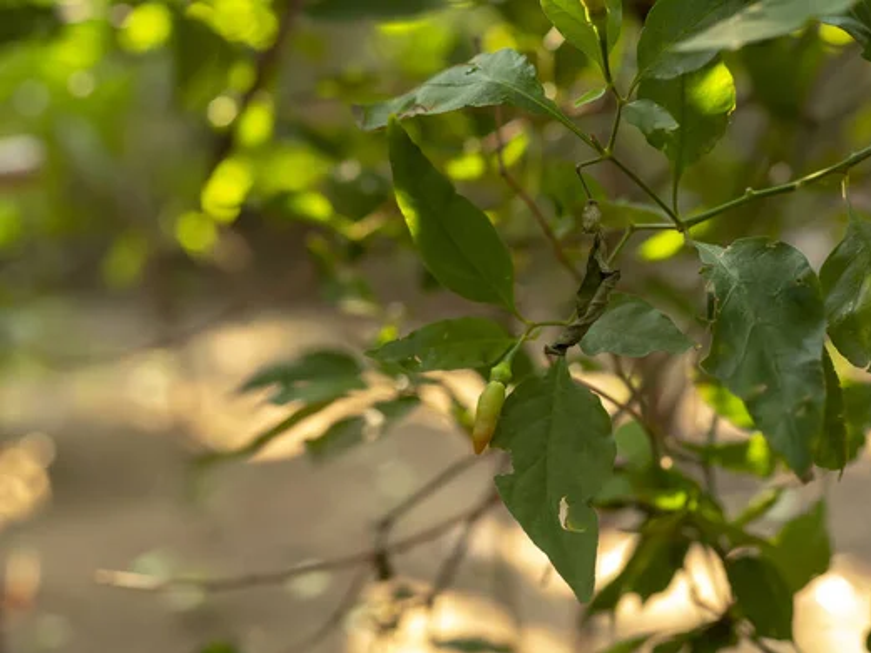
Work out how far the green leaf @ (x=557, y=468) is from the camera's viewpoint. Report lengths in mm. Roughly is fine. Reply in plain English.
=> 385 millimetres from the camera.
Tell me the distance from the viewpoint to the young green pod. Report lengths in mm. Roughly is fine. Reply in plain English.
=> 393 millimetres.
Calculate the distance from the green leaf @ (x=557, y=468) to the spot at pixel (x=582, y=546). Report lengths in mm. Roughly is fine. Reply in plain English.
=> Close to 20 millimetres.
Work out how far the spot at pixel (x=485, y=343) is from the young green pod @ (x=487, y=415). Report lengths in mm. Roughly is fine. Reply in plain English.
=> Somewhere around 39 millimetres.
How far is the spot at pixel (x=794, y=560) located from the spot at pixel (x=540, y=394), in mm? Roughly is fine. Reply in plain English.
=> approx 161 millimetres
Depth check: which is nearer the camera, the spot at pixel (x=794, y=560) or the spot at pixel (x=582, y=546)? Reply in plain English.
=> It's the spot at pixel (x=582, y=546).
Depth reading at the spot at pixel (x=485, y=343), in mm? Roughly is fine. Reply in plain English.
=> Looks like 428 millimetres.
Estimate the distance from the camera to the spot at pixel (x=540, y=394). Report lengths in mm. Roughly is fine. Reply in plain English.
=> Approximately 396 millimetres.
